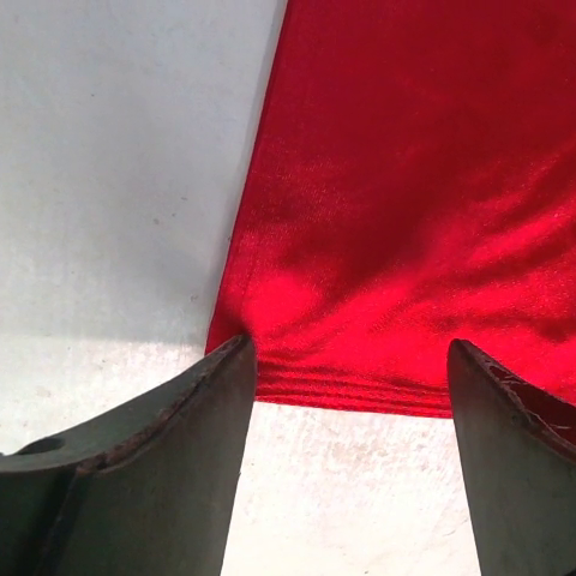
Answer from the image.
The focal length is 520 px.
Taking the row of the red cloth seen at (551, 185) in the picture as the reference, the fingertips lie below it.
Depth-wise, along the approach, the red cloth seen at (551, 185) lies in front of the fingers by 3.8 centimetres.
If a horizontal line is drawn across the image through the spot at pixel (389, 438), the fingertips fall above it.
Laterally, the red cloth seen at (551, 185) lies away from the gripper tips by 6.0 centimetres to the right.
